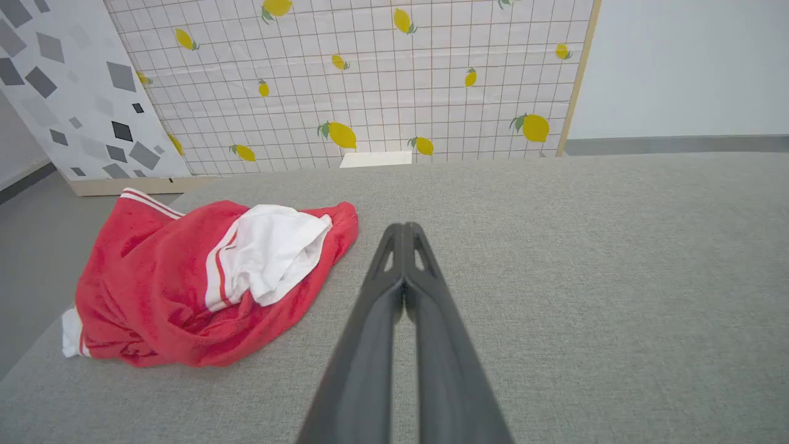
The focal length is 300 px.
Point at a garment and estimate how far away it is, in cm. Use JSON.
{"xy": [201, 281], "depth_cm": 22.1}
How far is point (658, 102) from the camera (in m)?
1.004
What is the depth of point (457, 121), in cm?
89.7
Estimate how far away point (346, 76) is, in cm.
83.4
